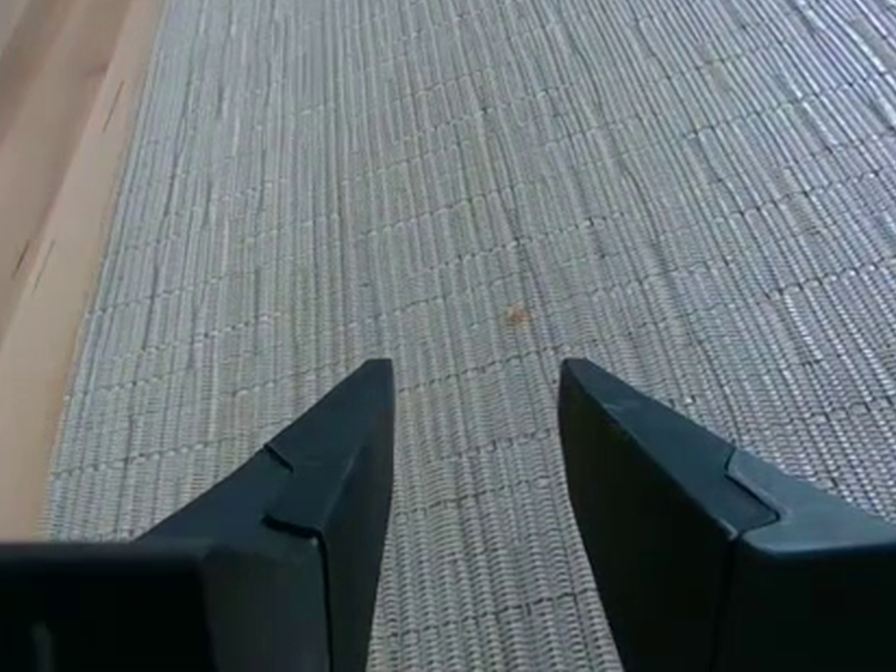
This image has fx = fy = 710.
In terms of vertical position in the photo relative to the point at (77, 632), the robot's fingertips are further up.
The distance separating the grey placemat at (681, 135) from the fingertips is 12.0 cm.
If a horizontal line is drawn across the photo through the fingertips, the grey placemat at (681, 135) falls above it.
